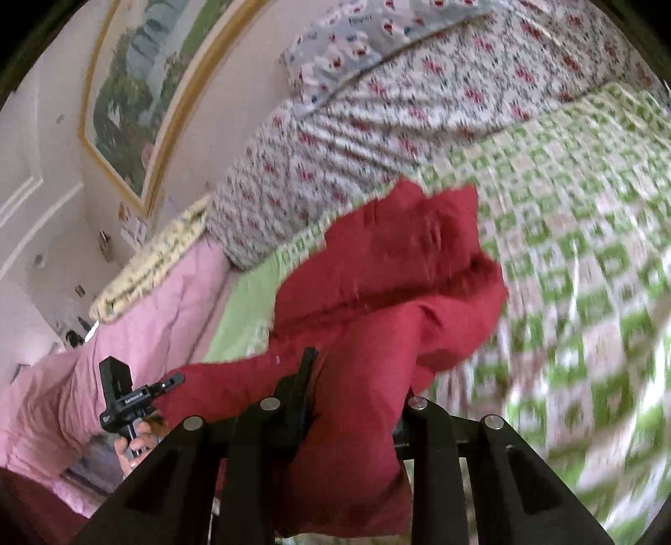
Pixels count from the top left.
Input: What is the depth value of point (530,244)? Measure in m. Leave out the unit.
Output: 0.271
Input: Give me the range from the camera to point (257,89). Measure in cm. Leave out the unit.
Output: 67.7
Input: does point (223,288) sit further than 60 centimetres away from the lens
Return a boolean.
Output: True
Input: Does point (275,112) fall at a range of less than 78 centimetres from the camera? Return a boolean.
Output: True
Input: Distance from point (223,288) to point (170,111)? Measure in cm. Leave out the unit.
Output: 88.4
